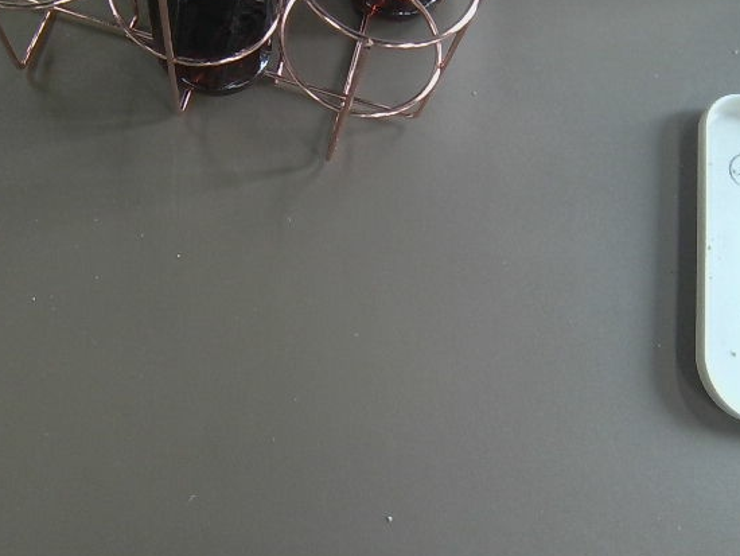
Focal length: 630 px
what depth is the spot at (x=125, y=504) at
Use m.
0.301 m.
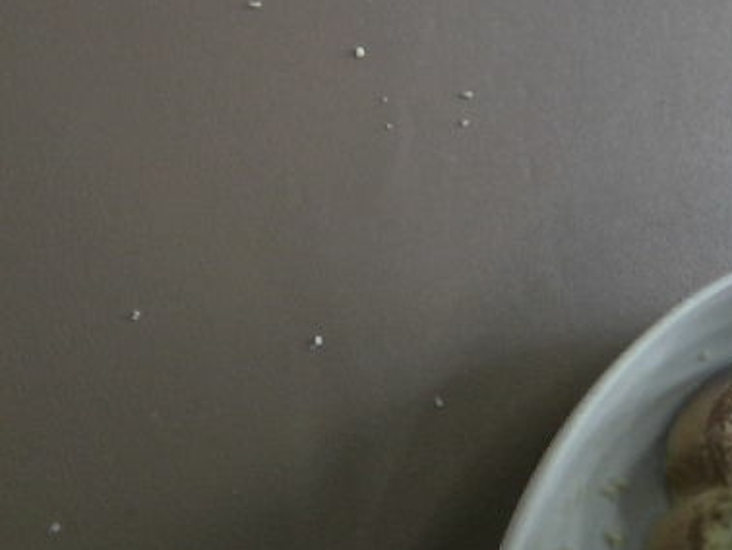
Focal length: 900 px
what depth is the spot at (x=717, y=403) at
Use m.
0.172 m.
